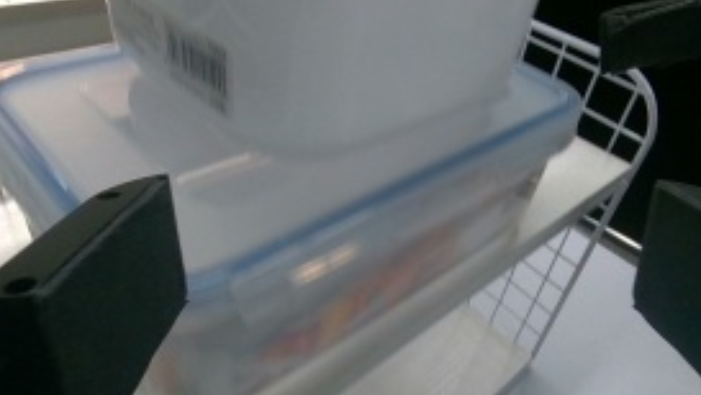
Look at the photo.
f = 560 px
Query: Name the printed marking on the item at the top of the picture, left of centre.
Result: A barcode
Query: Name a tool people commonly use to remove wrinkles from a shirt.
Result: A clothes iron
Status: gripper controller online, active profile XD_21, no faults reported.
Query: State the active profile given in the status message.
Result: XD_21
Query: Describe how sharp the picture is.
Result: Soft, with noticeable blur
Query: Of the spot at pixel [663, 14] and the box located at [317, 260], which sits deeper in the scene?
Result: the spot at pixel [663, 14]
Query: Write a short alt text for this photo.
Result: A white container sits on a clear, blue-rimmed plastic box on a white shelf, seen between dark gripper fingers.
